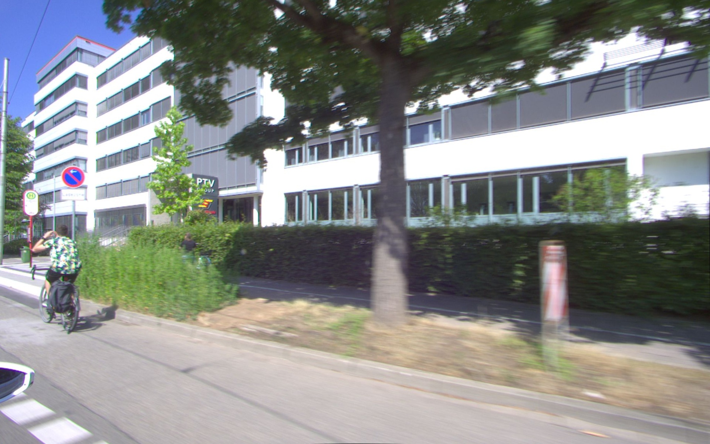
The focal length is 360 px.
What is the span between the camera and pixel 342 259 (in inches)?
400

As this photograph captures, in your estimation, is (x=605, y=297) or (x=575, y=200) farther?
(x=575, y=200)

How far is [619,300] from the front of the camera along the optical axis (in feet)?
21.4

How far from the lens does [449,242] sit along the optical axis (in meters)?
8.47

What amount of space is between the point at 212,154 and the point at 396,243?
25.5m

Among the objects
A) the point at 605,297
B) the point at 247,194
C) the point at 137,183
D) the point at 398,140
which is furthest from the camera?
the point at 137,183

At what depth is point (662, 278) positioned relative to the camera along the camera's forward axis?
6.07 meters

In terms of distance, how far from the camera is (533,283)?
7.20 meters

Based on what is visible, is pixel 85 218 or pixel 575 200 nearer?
pixel 575 200

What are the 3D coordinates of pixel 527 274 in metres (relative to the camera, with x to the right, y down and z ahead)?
(3.46, 0.88, 7.29)

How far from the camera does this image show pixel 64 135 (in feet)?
146

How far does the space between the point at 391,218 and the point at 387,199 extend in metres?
0.28

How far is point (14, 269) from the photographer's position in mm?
15160

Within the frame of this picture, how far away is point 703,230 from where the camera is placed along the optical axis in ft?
18.9

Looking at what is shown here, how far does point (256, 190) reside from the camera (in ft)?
79.1

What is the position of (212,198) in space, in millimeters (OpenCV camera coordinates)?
(-10269, -2098, 26000)

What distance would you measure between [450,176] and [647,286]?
35.7ft

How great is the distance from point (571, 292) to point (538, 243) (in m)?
1.04

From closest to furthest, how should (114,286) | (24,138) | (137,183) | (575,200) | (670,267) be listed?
(670,267) < (114,286) < (575,200) < (24,138) < (137,183)

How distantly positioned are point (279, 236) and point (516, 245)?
7.19m

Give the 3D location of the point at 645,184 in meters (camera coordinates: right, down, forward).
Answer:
(8.78, -1.28, 10.98)

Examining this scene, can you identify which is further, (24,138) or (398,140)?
(24,138)

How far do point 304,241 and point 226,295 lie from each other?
427 centimetres
